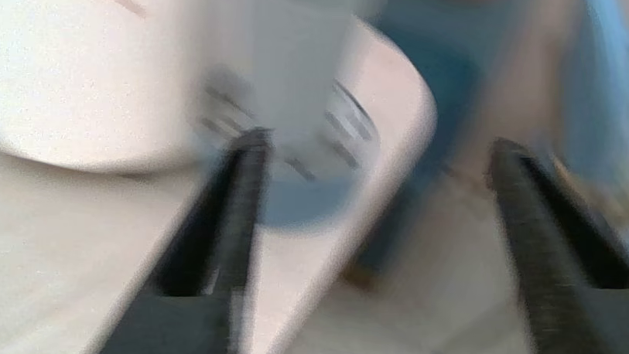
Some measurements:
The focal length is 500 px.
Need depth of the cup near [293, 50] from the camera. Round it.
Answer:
Around 0.28 metres.
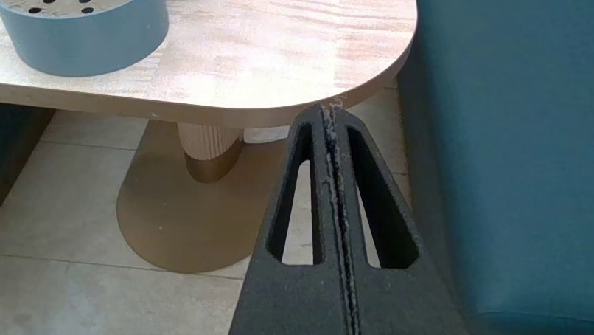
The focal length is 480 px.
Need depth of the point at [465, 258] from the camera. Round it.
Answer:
Around 0.62 metres.
